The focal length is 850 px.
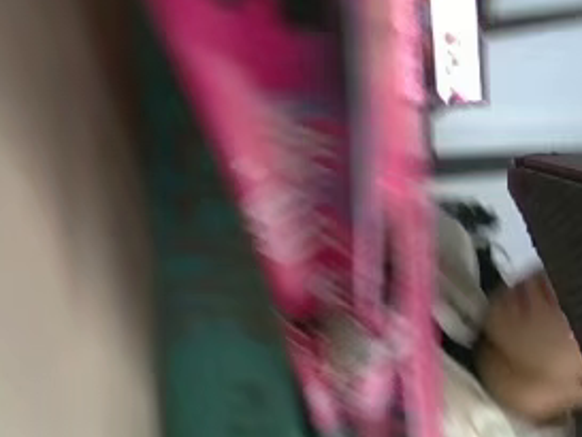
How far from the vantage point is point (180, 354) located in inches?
7.79

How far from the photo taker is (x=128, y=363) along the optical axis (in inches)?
7.85

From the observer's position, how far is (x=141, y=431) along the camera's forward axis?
0.210m

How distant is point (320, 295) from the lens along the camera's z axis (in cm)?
15.0

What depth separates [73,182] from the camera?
6.19 inches
